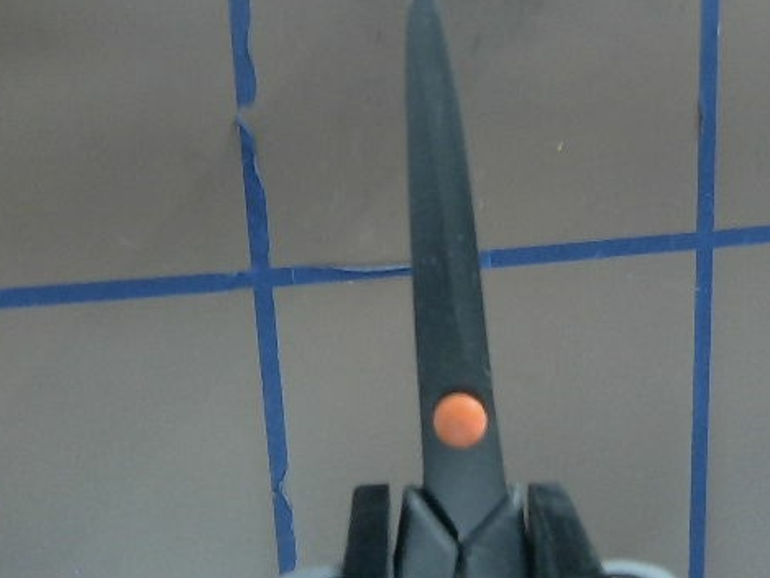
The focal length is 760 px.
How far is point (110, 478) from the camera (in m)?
0.409
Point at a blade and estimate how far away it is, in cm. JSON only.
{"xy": [462, 478], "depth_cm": 14.6}
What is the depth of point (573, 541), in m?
0.132
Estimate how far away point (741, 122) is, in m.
0.442
